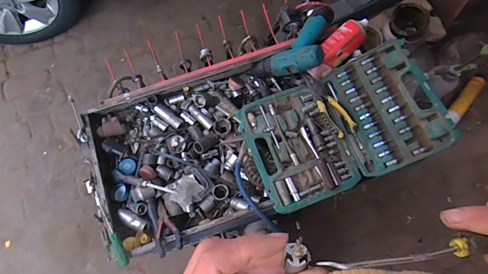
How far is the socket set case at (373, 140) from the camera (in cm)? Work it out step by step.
Edges: (256, 167), (433, 90)
Actual size parallel to the image plane ≈ 39.6 cm
Size in the image = √((433 - 256)² + (167 - 90)²) = 193 px
Focal length ≈ 320 px
Depth = focal length × actual size / size in the image = 320 × 39.6 / 193 = 65.7 cm
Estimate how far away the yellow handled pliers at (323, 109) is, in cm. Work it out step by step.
Edges: (307, 73), (352, 133)
Actual size parallel to the image plane ≈ 16.2 cm
Size in the image = √((352 - 307)² + (133 - 73)²) = 75 px
Depth = focal length × actual size / size in the image = 320 × 16.2 / 75 = 69.1 cm
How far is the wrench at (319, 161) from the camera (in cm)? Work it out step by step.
Edges: (301, 127), (333, 189)
Actual size parallel to the image plane ≈ 14.4 cm
Size in the image = √((333 - 301)² + (189 - 127)²) = 70 px
Depth = focal length × actual size / size in the image = 320 × 14.4 / 70 = 65.8 cm
